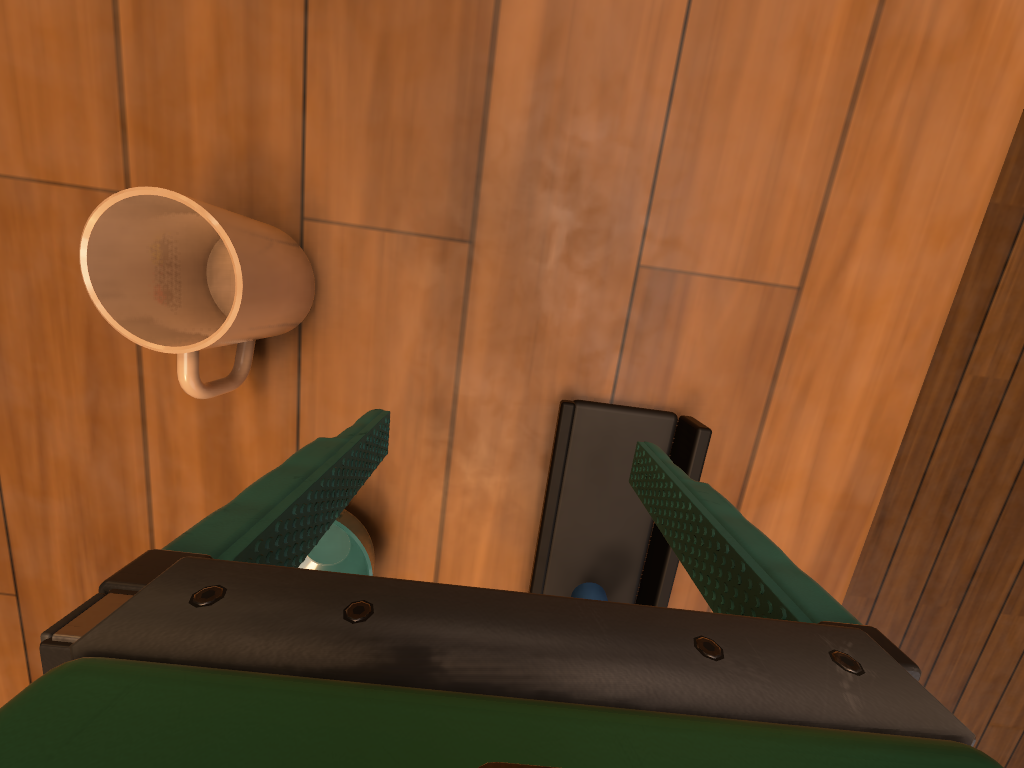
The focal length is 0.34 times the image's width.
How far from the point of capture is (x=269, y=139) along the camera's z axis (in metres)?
0.285

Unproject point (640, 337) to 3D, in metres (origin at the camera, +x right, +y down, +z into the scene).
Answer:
(0.104, -0.038, 0.315)

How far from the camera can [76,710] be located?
0.044 meters

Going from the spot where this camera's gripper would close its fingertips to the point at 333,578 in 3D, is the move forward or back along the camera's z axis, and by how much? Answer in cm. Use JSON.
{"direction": "back", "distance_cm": 13.6}

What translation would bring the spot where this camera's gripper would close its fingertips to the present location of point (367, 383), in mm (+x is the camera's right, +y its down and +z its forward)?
(-120, -34, 118)

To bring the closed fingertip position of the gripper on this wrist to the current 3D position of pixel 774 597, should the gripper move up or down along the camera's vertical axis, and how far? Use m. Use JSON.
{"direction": "down", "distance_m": 0.021}

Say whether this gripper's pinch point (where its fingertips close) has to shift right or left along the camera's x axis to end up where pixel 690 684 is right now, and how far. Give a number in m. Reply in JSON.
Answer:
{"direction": "right", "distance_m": 0.027}

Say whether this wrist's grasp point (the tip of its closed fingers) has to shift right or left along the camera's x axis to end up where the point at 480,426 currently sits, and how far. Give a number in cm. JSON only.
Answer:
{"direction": "left", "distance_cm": 2.7}

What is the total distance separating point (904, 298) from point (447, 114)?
1.245ft

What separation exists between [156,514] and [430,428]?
262 mm

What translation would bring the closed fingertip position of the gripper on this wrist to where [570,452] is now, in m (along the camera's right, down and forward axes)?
(0.048, 0.023, 0.117)

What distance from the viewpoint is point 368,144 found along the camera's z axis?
11.23 inches

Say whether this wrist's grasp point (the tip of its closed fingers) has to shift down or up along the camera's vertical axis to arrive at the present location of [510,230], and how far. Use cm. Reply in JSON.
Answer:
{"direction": "up", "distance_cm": 15.1}

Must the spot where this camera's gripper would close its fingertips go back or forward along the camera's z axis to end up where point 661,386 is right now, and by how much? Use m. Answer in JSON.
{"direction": "forward", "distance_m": 0.118}

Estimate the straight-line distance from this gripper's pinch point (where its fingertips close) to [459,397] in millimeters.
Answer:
130

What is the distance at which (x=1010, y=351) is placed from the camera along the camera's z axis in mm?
1098

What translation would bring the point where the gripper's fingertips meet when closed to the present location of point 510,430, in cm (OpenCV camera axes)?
(-0.1, 0.6, 12.6)

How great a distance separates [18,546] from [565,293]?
1.781 feet

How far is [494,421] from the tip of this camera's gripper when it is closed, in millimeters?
125

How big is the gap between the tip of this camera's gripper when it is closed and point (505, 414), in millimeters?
123
